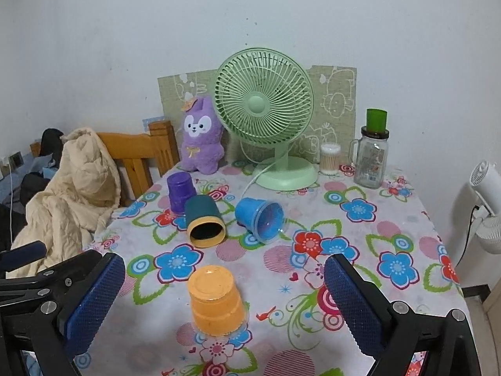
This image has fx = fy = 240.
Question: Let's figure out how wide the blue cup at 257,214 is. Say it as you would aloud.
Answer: Four inches.

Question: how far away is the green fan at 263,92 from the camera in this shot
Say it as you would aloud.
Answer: Seventeen inches.

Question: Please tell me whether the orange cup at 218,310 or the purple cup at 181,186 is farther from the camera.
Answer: The purple cup.

